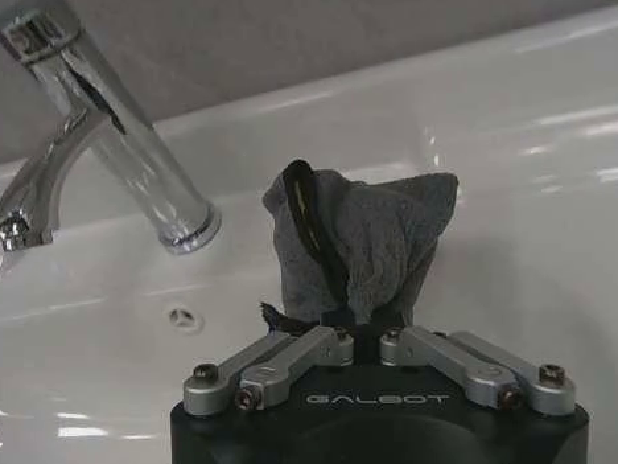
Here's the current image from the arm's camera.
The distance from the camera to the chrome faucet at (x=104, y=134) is 0.316 m.
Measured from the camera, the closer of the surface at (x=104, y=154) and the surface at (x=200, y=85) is the surface at (x=104, y=154).
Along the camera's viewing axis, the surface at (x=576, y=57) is 0.297 m out.
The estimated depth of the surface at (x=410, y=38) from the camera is 0.337 m.
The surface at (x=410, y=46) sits 0.340 m from the camera.
